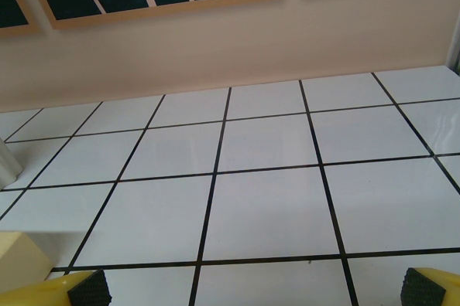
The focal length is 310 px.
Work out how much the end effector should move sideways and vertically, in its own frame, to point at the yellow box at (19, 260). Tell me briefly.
It's 15.4 cm left and 6.9 cm down.

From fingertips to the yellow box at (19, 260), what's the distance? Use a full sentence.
The yellow box at (19, 260) sits 19.0 cm from the gripper's fingertips.

